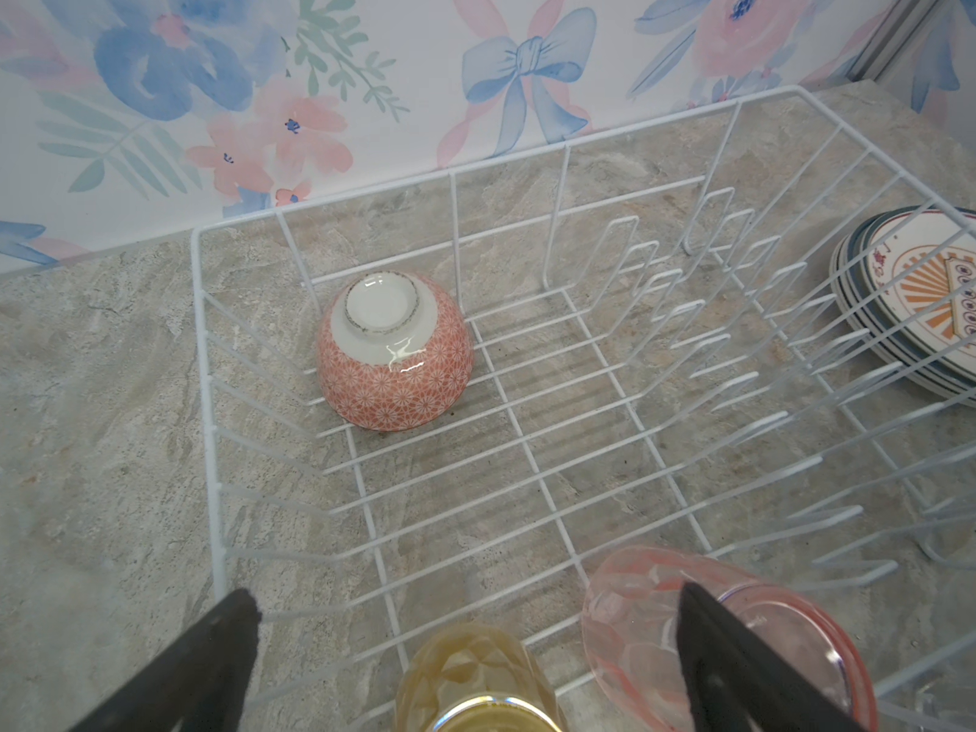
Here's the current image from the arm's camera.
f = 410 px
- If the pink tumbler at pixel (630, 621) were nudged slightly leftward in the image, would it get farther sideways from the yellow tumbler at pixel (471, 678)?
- No.
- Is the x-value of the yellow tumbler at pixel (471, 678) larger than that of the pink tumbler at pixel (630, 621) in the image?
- No.
